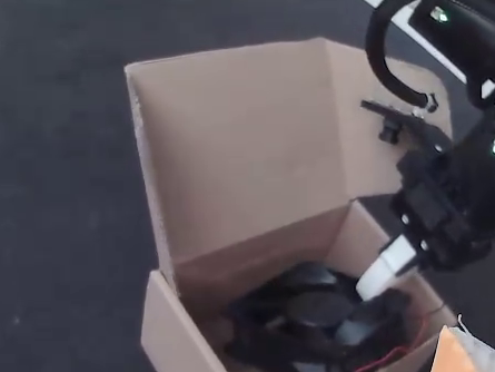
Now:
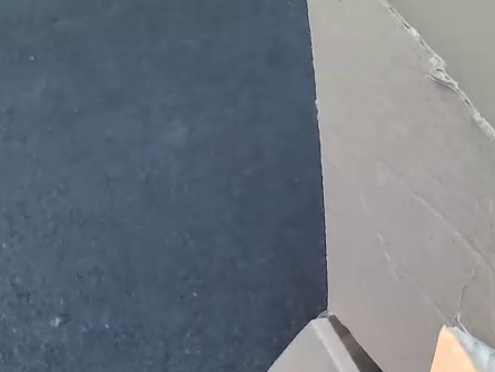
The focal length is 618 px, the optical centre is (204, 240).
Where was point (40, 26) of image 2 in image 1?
[7, 152]
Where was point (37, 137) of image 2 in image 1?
[7, 218]
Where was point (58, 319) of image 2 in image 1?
[20, 317]
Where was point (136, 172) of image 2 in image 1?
[68, 239]
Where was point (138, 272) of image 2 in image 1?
[69, 292]
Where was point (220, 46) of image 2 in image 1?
[122, 167]
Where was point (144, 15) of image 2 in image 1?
[73, 147]
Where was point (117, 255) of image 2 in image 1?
[56, 283]
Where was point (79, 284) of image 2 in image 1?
[33, 298]
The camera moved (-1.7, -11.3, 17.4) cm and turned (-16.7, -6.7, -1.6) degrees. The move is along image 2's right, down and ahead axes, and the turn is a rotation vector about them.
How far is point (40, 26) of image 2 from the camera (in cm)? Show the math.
Match in image 1: (7, 152)
Lens distortion: too large to triangulate
Estimated depth: about 35.0 cm
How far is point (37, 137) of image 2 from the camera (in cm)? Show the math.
Match in image 1: (7, 218)
Lens distortion: too large to triangulate
Estimated depth: about 31.6 cm
